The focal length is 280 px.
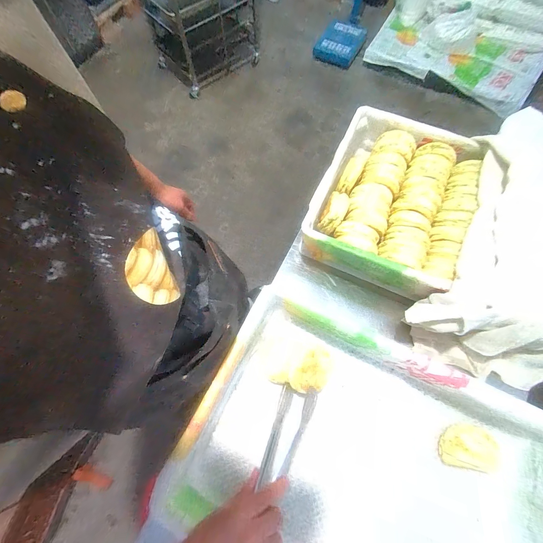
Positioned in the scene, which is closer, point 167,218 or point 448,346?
point 167,218

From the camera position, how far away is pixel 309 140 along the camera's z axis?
6.607ft

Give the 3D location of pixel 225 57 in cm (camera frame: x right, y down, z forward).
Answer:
(-36.9, -172.1, 223.9)

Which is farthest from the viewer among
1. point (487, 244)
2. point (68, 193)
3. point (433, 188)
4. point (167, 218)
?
point (433, 188)

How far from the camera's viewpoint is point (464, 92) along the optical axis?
1996mm

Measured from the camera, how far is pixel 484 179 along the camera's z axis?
0.645m

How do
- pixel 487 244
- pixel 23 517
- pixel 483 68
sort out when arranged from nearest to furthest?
pixel 487 244
pixel 23 517
pixel 483 68

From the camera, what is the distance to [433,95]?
6.910 feet

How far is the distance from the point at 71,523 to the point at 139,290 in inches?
59.22

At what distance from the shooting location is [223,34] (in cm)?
212.1

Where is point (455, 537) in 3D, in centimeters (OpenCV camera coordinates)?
(33.6, 48.6, 50.8)

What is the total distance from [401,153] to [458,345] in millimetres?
468

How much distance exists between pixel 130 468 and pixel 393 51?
10.194ft

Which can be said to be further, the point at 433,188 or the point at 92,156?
the point at 433,188

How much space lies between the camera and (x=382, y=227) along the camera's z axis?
2.099ft

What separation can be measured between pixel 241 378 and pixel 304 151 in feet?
5.814

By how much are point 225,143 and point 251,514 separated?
2.103 meters

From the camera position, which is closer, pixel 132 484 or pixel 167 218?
pixel 167 218

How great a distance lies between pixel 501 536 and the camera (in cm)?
48.1

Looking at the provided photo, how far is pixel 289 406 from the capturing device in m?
0.581

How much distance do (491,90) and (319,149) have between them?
125.0 centimetres

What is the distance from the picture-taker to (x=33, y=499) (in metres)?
1.099

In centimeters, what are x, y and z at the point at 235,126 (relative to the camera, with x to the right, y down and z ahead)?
(-27.1, -108.3, 207.5)
